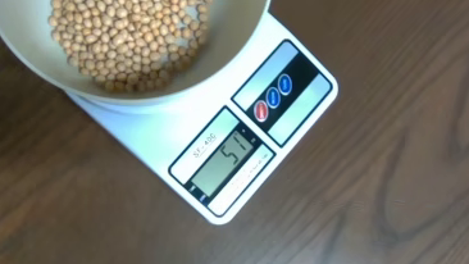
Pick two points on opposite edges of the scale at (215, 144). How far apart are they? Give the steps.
Real size ≈ 15.0 cm
Edges: (145, 163), (274, 18)
Size in the image = √((274 − 145)² + (163 − 18)²) = 194 px
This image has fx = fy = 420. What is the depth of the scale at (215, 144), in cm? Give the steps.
Distance = focal length × real size / size in the image = 420 × 15.0 / 194 = 32.5 cm
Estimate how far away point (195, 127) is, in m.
0.31
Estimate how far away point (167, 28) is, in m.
0.29
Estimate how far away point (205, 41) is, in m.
0.29
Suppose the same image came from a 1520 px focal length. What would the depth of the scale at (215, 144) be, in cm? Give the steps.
Distance = focal length × real size / size in the image = 1520 × 15.0 / 194 = 117.5 cm
